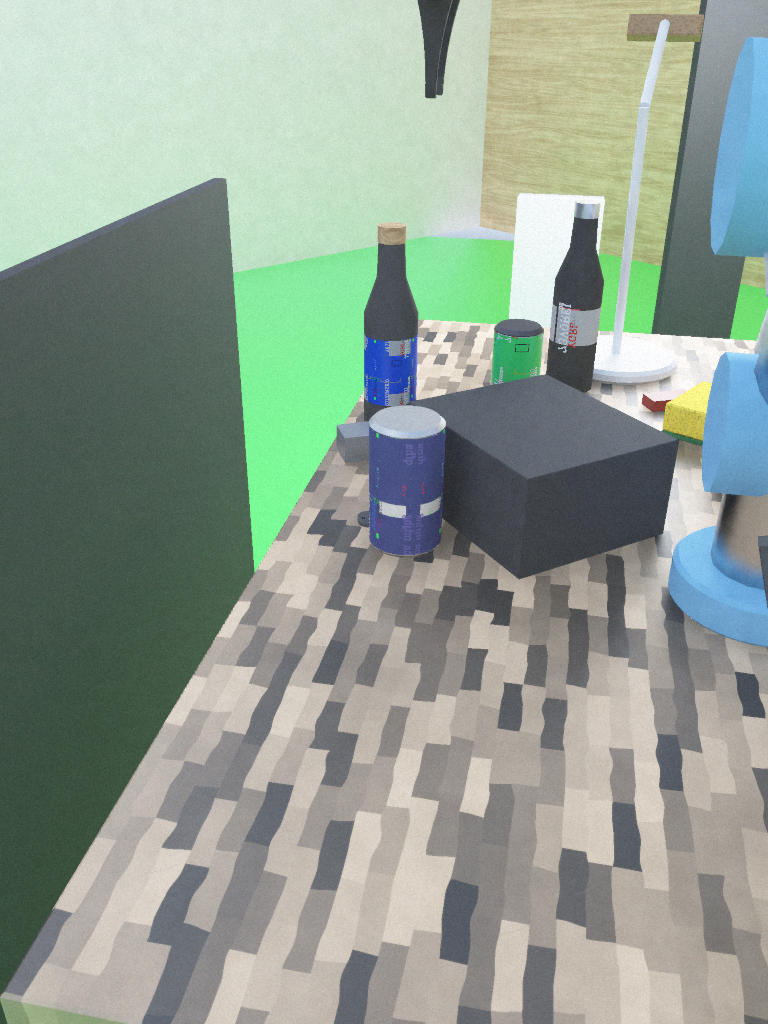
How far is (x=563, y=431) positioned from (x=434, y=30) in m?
0.509

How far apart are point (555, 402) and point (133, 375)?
56.8cm

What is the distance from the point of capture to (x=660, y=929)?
1.607ft

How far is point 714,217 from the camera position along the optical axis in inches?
20.54

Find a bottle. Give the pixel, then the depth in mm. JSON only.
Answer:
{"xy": [577, 303], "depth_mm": 1122}

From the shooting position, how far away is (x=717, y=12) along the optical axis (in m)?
2.056

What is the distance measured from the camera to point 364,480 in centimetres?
95.6

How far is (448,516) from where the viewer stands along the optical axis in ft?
2.863

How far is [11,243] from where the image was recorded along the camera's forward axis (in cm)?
384.8

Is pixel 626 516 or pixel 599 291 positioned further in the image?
pixel 599 291

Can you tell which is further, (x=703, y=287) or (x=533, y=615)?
(x=703, y=287)

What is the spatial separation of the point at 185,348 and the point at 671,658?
2.898 ft

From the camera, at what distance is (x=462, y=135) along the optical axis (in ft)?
17.312

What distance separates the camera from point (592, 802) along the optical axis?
1.864 feet

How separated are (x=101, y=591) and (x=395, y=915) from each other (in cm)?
75.3

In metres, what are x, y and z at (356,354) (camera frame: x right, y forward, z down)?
(-0.105, 3.521, -0.602)

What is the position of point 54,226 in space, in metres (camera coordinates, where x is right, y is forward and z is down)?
(-1.409, 3.940, -1.221)

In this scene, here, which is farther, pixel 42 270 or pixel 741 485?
pixel 42 270
